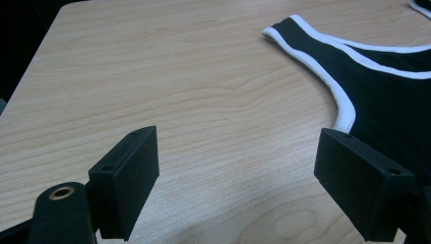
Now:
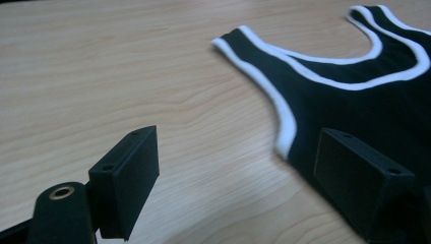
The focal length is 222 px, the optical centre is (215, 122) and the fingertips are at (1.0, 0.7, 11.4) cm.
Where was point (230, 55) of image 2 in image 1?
[282, 43]
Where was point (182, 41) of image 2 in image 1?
[233, 31]
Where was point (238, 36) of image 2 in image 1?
[290, 25]
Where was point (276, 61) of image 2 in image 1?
[331, 50]
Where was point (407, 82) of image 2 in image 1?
out of view
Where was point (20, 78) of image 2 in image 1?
[91, 65]
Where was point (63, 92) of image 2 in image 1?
[128, 76]
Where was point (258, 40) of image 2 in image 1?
[311, 29]
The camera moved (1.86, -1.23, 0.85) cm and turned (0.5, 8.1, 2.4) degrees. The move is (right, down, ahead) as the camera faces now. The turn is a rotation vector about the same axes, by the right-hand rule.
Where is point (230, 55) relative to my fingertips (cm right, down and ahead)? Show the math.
Match in image 1: (282, 43)
Lens distortion: small
Corrected for the turn = (282, 43) rotated by (-0.5, -8.1, -2.4) degrees = (246, 46)
Shift in x = 246 - 230 = 16 px
Pixels from centre = 246 - 215 = 31 px
Depth = (focal length * move right - pixels from centre * move ahead) / shift = (222 * 1.86 - 31 * 0.85) / 16 = (412.92 - 26.35) / 16 = 386.57 / 16 = 24.2 cm
Right of the camera = (x - centre x) * depth / focal length = (230 - 215) * 24.2 / 222 = 1.6 cm
Down from the camera = (y - centre y) * depth / focal length = (55 - 122) * 24.2 / 222 = -7.3 cm
From the fingertips = (right, down, depth) - fingertips = (1.6, -7.3, 24.2) - (1.0, 0.7, 11.4) = (0.6, -8.0, 12.8) cm
Would closing now pinch that exact spot? no
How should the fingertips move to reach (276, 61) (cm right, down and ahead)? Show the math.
Match in image 1: (331, 50)
Lens distortion: small, but the shift is too small to rely on once the turn is undone
Depth by eye: about 23.0 cm
Right of the camera = (x - centre x) * depth / focal length = (276 - 215) * 23.0 / 222 = 6.3 cm
Down from the camera = (y - centre y) * depth / focal length = (61 - 122) * 23.0 / 222 = -6.3 cm
From the fingertips = (right, down, depth) - fingertips = (6.3, -6.3, 23.0) - (1.0, 0.7, 11.4) = (5.3, -7.0, 11.6) cm
Would closing now pinch that exact spot? no
